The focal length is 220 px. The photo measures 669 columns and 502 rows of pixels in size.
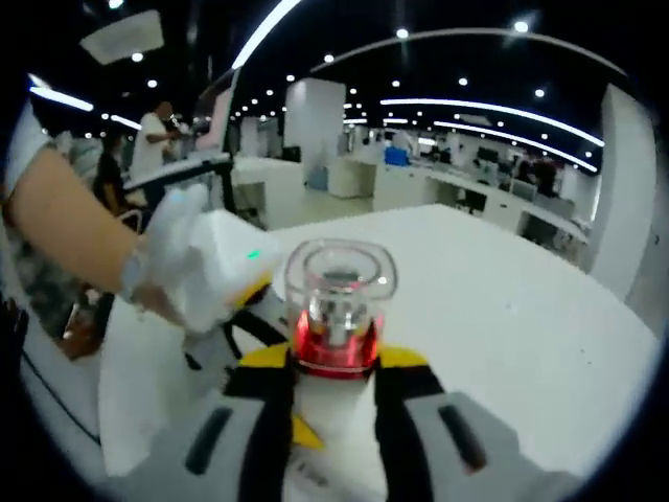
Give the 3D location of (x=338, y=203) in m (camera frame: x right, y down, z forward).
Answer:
(0.053, -0.731, 3.428)

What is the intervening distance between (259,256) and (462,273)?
0.409 m

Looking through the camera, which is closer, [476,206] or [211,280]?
[211,280]

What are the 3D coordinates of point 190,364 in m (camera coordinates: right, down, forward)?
(-0.095, 0.076, 0.107)

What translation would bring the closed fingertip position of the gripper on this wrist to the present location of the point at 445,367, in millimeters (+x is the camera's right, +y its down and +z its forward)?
(115, 80, 72)

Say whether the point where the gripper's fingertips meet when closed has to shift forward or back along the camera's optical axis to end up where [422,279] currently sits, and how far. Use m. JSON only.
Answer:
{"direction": "forward", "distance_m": 0.235}

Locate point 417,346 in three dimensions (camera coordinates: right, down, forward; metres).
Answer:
(0.099, 0.117, 0.230)

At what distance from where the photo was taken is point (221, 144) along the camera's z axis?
1.364 ft

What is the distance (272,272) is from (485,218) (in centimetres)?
225.4

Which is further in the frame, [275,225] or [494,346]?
[275,225]

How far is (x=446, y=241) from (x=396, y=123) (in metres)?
5.407

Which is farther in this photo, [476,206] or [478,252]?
[476,206]

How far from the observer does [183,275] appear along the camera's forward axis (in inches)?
3.36

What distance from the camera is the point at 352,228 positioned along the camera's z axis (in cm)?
55.8

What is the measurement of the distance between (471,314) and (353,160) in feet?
10.539

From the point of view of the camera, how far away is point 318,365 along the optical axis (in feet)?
0.283

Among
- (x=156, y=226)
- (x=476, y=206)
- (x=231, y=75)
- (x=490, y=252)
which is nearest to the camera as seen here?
(x=156, y=226)

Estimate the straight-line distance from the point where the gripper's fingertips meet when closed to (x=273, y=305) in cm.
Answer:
7.4

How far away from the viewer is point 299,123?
368.7cm

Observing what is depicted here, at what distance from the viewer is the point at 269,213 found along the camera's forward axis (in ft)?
6.387

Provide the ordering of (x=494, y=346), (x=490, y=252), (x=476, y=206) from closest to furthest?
(x=494, y=346), (x=490, y=252), (x=476, y=206)

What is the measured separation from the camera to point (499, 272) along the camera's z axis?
0.391 m

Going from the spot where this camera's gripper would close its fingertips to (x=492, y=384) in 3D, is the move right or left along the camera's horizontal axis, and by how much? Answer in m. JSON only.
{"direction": "right", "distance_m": 0.171}

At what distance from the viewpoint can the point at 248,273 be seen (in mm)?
99

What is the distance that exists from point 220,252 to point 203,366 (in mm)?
80

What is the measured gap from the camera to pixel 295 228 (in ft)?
1.759

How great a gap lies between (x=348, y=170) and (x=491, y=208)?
2298mm
